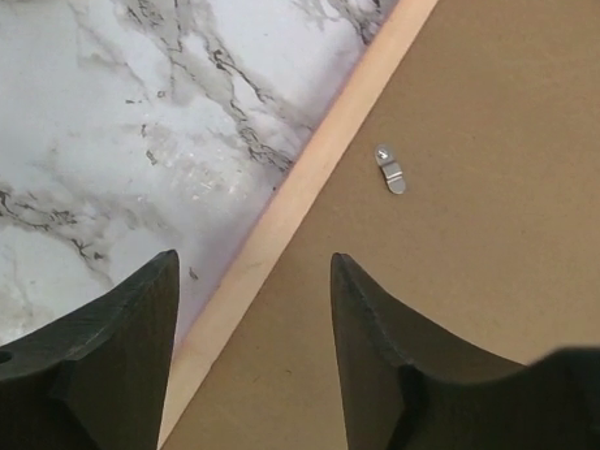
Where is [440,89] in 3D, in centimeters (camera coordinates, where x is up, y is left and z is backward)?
(6.2, -6.4, -23.4)

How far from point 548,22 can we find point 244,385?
0.723ft

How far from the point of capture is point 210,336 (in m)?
0.206

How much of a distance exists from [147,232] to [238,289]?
1.90 inches

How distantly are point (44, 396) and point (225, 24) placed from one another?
0.647 ft

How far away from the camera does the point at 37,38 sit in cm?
20.9

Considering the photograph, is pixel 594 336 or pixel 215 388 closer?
pixel 215 388

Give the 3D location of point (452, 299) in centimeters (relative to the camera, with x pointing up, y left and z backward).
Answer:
(-3.4, -6.9, -23.6)

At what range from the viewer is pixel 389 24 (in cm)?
22.0

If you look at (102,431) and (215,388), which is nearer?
(102,431)

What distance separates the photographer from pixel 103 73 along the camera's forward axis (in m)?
0.214

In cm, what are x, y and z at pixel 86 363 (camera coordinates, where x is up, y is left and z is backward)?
(-2.0, 3.2, -7.5)

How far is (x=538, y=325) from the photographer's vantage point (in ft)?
0.803

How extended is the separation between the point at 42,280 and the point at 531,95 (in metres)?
0.237

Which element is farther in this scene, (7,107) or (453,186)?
(453,186)

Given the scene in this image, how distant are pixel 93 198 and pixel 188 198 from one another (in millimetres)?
40

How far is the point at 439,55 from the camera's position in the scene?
0.233m

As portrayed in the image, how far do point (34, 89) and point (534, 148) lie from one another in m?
0.228

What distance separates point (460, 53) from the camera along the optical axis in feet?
0.772

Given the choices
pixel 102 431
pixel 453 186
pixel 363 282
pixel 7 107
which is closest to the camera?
pixel 102 431

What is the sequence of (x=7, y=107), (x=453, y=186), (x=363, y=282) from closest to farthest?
1. (x=363, y=282)
2. (x=7, y=107)
3. (x=453, y=186)

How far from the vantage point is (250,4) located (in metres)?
0.226

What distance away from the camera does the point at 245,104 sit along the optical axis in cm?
22.6
